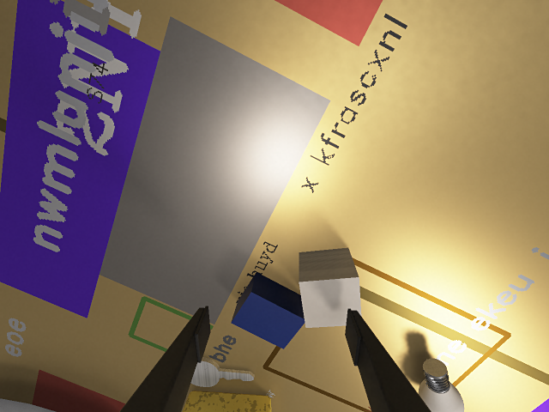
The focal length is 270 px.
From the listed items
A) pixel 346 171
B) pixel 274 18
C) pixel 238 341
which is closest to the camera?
pixel 274 18

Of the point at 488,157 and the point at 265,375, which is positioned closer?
the point at 488,157

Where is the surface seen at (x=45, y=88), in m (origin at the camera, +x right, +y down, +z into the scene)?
(-0.123, -0.063, 0.143)

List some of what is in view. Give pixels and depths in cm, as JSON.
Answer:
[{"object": "key", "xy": [214, 373], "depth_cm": 20.2}, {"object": "block", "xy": [328, 287], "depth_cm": 13.6}, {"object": "bulb", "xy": [439, 389], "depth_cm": 16.8}]

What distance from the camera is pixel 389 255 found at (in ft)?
0.524

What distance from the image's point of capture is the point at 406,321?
175 mm

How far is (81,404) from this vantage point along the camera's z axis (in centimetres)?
23.4

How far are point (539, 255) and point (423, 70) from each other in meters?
0.125

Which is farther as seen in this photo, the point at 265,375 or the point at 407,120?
the point at 265,375

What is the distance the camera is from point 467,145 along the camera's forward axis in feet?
0.443

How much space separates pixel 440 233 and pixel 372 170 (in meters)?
0.055

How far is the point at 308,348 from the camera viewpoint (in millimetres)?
190

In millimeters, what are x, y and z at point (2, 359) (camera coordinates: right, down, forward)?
(-226, 127, 222)

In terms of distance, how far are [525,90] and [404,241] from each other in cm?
9.1

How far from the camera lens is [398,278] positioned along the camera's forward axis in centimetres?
16.5

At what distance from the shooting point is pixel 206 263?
173 millimetres

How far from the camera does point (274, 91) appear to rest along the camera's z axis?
0.440 ft

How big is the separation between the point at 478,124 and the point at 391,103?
44 millimetres
